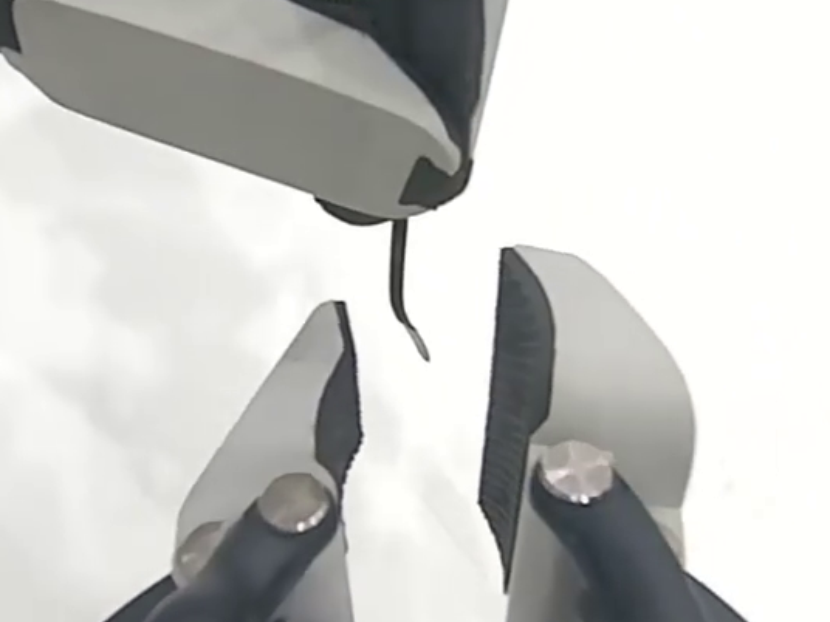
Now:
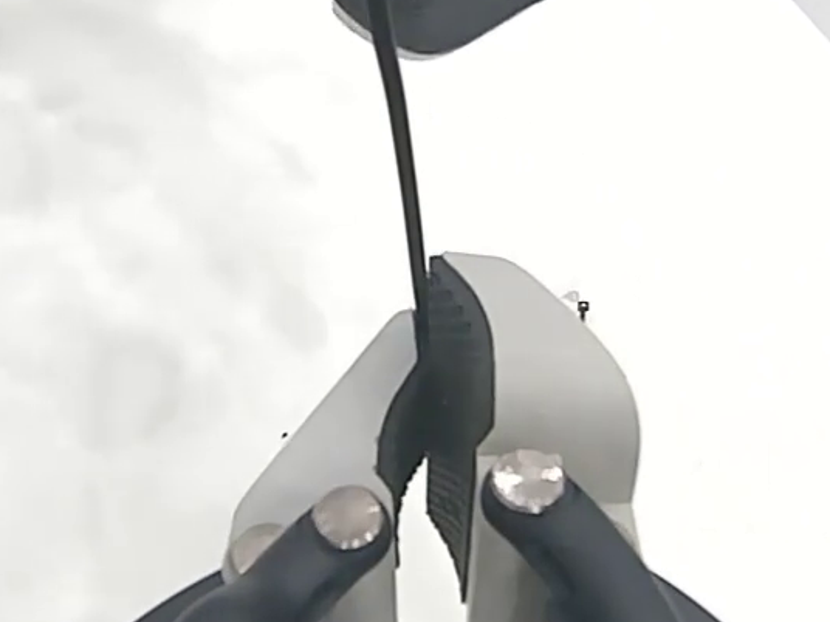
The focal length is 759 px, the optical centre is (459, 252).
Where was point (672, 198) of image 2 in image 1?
[695, 191]
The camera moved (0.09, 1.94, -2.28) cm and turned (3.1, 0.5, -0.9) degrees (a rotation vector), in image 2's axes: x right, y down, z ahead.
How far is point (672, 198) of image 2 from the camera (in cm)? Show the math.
Match in image 1: (695, 191)
Lens distortion: small
With the camera's turn undone = (695, 191) rotated by (-3.1, -0.5, 0.9) degrees = (688, 236)
Disparity in y = 236 − 198 = 38 px
Pixels from centre = 236 − 252 = -16 px
Depth = (focal length × move down − pixels from centre × move ahead) ÷ disparity = (759 × 1.94 − (-16) × (-2.28)) ÷ 38 = (1472.46 − 36.48) ÷ 38 = 1435.98 ÷ 38 = 37.8 cm
